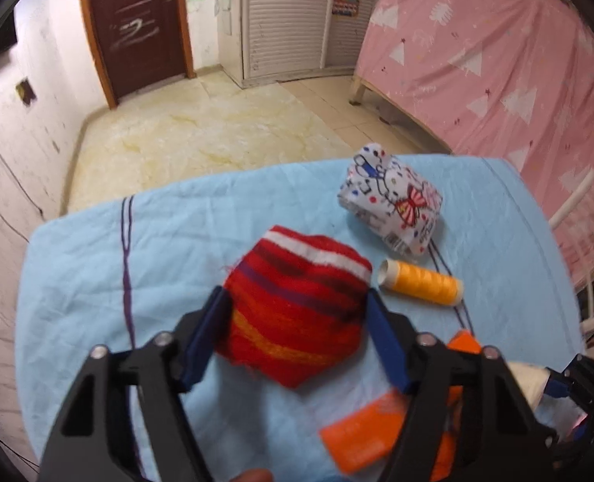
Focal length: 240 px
Looking through the camera, the point at (x=413, y=200) is about 13.4 centimeters away.
From where the picture was taken, the point at (x=270, y=406) is about 9.7 centimeters away.
Measured in 3D, the distance from the point at (x=217, y=170) to the point at (x=301, y=76) is 131.8 centimeters.
Depth-wise, the point at (x=217, y=170) exceeds the point at (x=291, y=436) by 108.2 centimeters.
The real-world distance between the point at (x=413, y=200) and the point at (x=433, y=117) is approximately 137.9 centimeters.
From the viewpoint of this photo, the point at (x=433, y=117) is 109.4 centimeters away.
